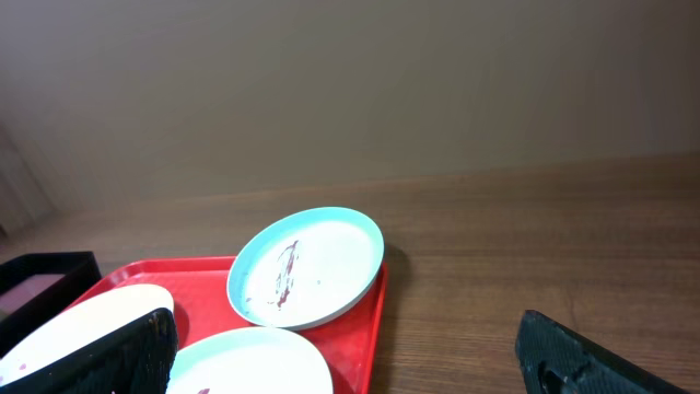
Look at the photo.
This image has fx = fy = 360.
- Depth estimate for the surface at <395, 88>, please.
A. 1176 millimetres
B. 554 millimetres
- B.
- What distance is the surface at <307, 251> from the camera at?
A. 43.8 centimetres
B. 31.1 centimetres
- A.
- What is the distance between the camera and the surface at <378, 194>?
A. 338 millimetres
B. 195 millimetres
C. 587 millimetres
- C.
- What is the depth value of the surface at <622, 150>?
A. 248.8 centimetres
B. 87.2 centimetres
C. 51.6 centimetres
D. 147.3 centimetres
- C.
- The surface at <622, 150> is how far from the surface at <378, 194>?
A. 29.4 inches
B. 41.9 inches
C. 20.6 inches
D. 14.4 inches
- D.
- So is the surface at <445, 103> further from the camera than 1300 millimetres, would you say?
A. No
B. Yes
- A.
